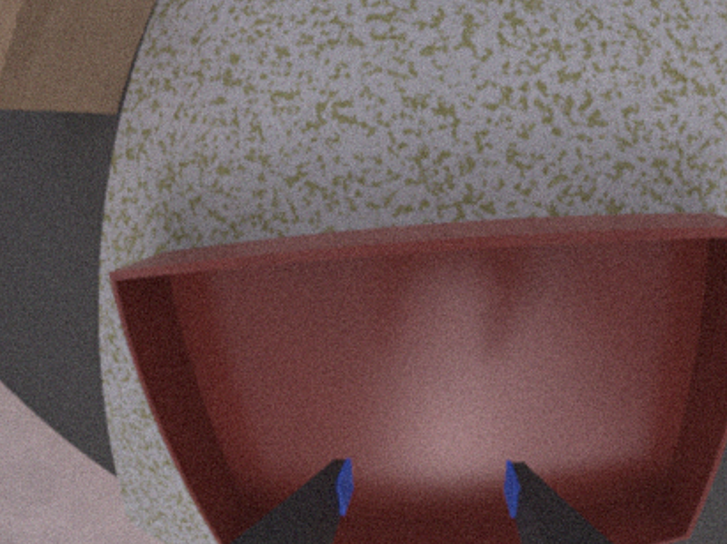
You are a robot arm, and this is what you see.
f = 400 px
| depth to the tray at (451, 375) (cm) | 14.5 |
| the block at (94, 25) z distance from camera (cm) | 11.7 |
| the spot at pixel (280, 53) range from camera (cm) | 13.3 |
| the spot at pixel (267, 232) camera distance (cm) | 15.1 |
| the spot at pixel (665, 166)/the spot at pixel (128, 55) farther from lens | spot at pixel (128, 55) |
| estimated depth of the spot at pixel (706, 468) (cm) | 10.3 |
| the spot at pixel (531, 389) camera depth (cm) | 14.0 |
